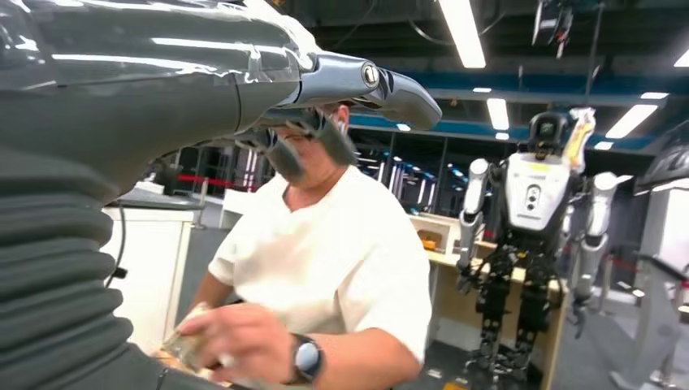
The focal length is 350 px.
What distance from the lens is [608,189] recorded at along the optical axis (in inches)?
62.65

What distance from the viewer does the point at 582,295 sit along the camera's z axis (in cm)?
164.8

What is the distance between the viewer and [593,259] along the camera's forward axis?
1.605 metres

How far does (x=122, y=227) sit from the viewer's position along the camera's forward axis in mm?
502

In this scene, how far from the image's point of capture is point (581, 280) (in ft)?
5.360

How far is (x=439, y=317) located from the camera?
2.847m
